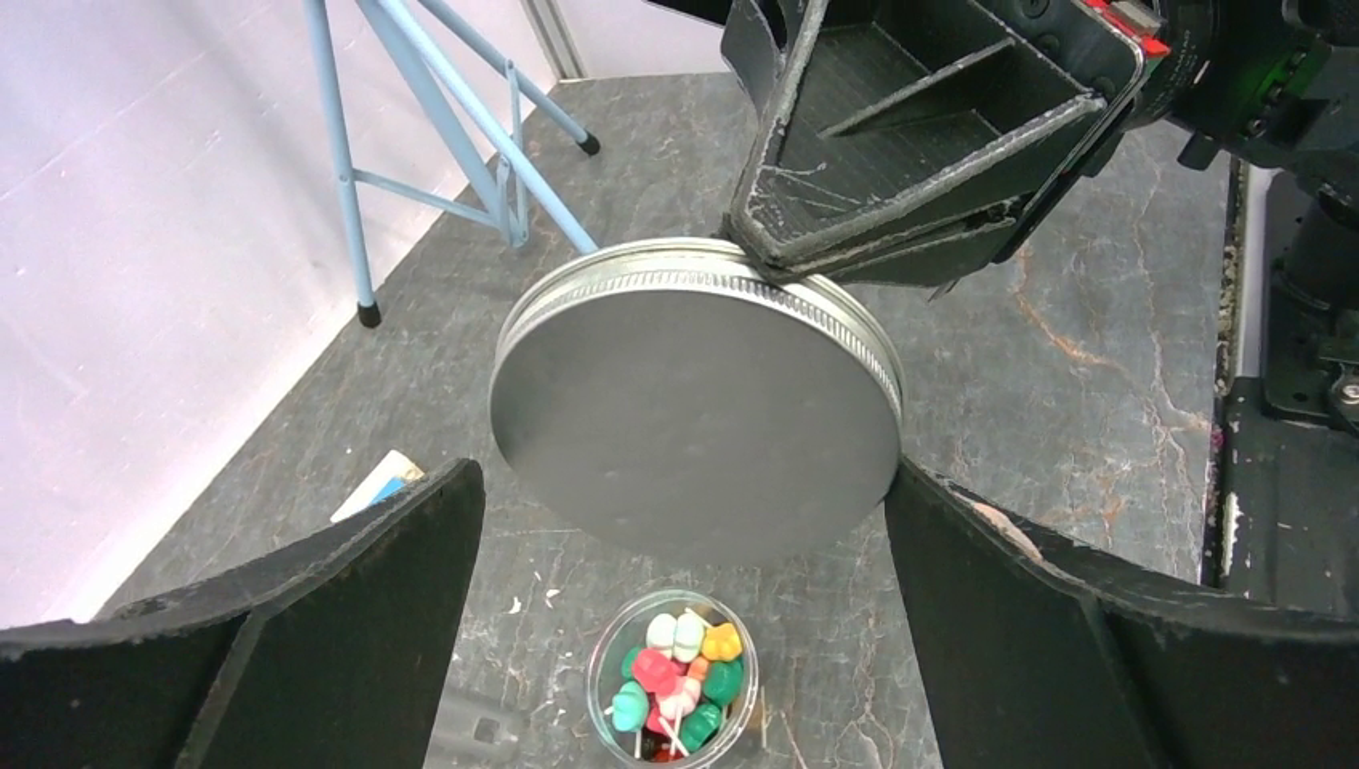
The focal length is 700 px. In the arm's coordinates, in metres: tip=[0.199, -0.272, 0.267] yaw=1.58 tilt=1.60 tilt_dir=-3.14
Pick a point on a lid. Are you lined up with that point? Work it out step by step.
Lid: at (696, 383)
Spot straight below the gripper: (681, 473)
Error right in the picture ≈ 0.014 m
Error up in the picture ≈ -0.002 m
Picture right, in the arm's axes = (cos(yaw), sin(yaw)) = (cos(1.58), sin(1.58)) = (-0.009, 1.000)
Picture up, in the arm's axes = (-sin(yaw), cos(yaw)) = (-1.000, -0.009)
Move = error right * picture right + error up * picture up = 0.014 * (-0.009, 1.000) + (-0.002) * (-1.000, -0.009) = (0.002, 0.014) m
Target = tip + move = (0.199, -0.272) + (0.002, 0.014) = (0.201, -0.258) m
Length of the move = sqrt(0.002^2 + 0.014^2) = 0.014 m
Lined up (within 0.02 m)? 0.014 < 0.02, so yes
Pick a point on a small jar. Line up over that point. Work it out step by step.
Small jar: at (648, 604)
Spot straight below the gripper: (681, 473)
Error right in the picture ≈ -0.092 m
Error up in the picture ≈ 0.073 m (as if seen from straight overhead; perspective puts the point's pixel below the landing spot)
Picture right, in the arm's axes = (cos(yaw), sin(yaw)) = (cos(1.58), sin(1.58)) = (-0.009, 1.000)
Picture up, in the arm's axes = (-sin(yaw), cos(yaw)) = (-1.000, -0.009)
Move = error right * picture right + error up * picture up = -0.092 * (-0.009, 1.000) + 0.073 * (-1.000, -0.009) = (-0.072, -0.093) m
Target = tip + move = (0.199, -0.272) + (-0.072, -0.093) = (0.127, -0.365) m
Length of the move = sqrt((-0.072)^2 + (-0.093)^2) = 0.118 m
Lined up to begin with (within 0.02 m)? 0.118 >= 0.02, so no
